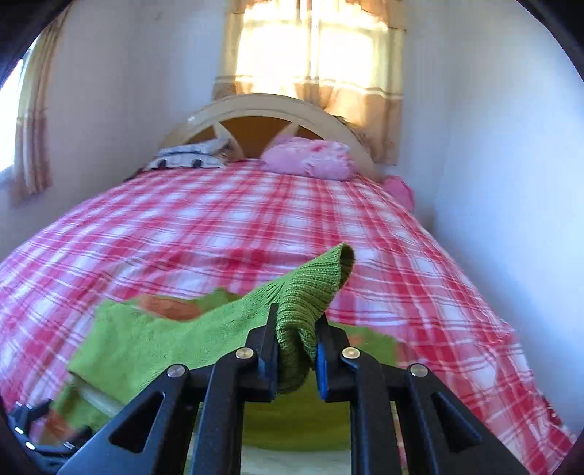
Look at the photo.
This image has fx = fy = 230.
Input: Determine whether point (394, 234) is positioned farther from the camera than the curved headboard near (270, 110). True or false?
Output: false
